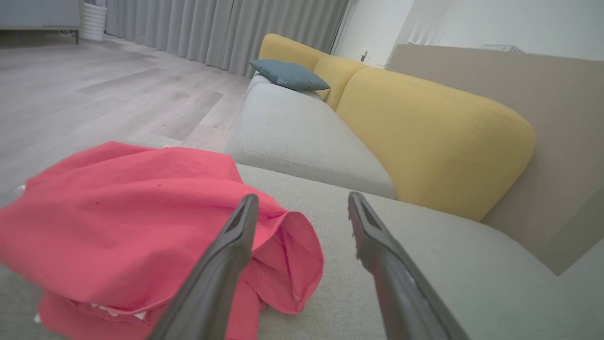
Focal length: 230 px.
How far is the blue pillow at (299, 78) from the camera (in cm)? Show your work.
Actual span ≈ 64.5 cm
Edge pixels: (250, 63), (329, 87)
Span in pixels = sqrt((329 - 250)^2 + (87 - 63)^2) = 83 px
Depth = focal length * actual span / span in pixels = 230 * 64.5 / 83 = 178.7 cm
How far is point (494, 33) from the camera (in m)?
1.23
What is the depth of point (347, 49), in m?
2.73
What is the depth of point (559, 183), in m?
0.64
